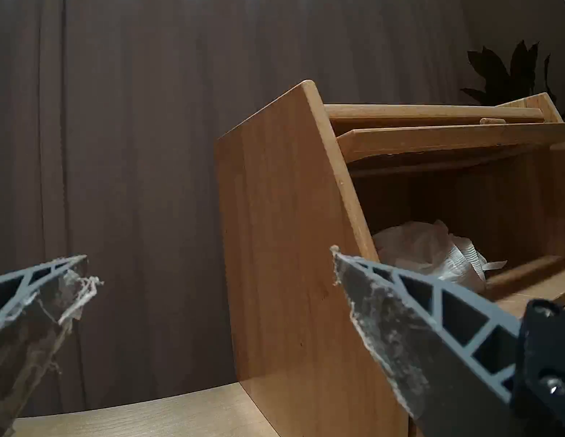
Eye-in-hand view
[request] Which is the far one, the surface at (223, 189) or the surface at (317, 24)?
[reply] Comparing how far the surface at (223, 189) and the surface at (317, 24) are from the camera, the farther is the surface at (317, 24).
[request] Which is at a greater distance from the camera, the surface at (15, 72) or the surface at (216, 359)?
[reply] Depth comparison of the surface at (15, 72) and the surface at (216, 359): the farther is the surface at (216, 359).
[request] What's the range from the camera to the surface at (239, 255)?
[reply] The image puts the surface at (239, 255) at a depth of 50.6 cm.
[request] How far would I have to move to get from the surface at (223, 189) to the surface at (216, 359) in a straight line?
[reply] The segment joining the surface at (223, 189) and the surface at (216, 359) has a length of 75.7 cm.
[request] Depth estimate for the surface at (132, 68), please.
[reply] The surface at (132, 68) appears at a camera distance of 100.8 cm.
[request] Let me check the distance from the surface at (239, 255) to the surface at (15, 72).
[reply] The direct distance between the surface at (239, 255) and the surface at (15, 72) works out to 90.6 cm.
[request] Guess how far the surface at (152, 105) is from the lens.
[reply] The z-distance from the camera to the surface at (152, 105) is 103.5 cm.
[request] Please give distance of the surface at (132, 68) from the surface at (152, 105).
[reply] The surface at (132, 68) and the surface at (152, 105) are 14.1 cm apart.
